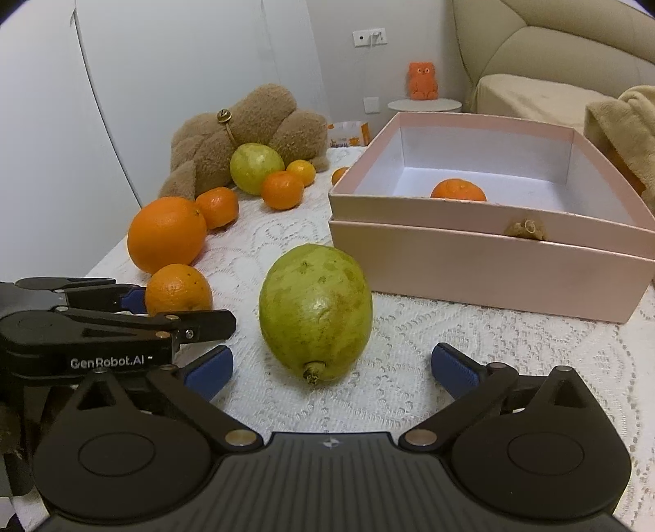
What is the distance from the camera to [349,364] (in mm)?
132

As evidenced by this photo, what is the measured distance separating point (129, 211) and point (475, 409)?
2.364 feet

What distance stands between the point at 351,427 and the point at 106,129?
2.309ft

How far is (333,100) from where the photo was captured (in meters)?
1.491

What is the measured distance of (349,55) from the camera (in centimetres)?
128.1

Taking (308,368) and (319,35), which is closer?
(308,368)

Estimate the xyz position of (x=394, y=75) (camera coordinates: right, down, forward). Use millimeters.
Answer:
(325, -1022, 1289)

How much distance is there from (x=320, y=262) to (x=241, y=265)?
0.430 ft

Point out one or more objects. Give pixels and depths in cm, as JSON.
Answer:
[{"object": "green guava", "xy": [315, 311], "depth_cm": 12.4}, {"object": "pink box", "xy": [491, 262], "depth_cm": 14.2}]

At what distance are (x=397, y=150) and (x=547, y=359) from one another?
0.780 ft

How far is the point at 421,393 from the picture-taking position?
0.443 feet

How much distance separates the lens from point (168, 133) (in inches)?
24.42

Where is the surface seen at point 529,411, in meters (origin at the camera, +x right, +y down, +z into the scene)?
(0.048, 0.033, 0.057)

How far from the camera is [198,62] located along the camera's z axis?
2.110 feet

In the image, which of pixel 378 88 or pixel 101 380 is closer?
pixel 101 380

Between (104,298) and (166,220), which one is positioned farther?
(166,220)

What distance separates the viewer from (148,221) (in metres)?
0.218

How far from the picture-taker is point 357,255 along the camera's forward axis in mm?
177
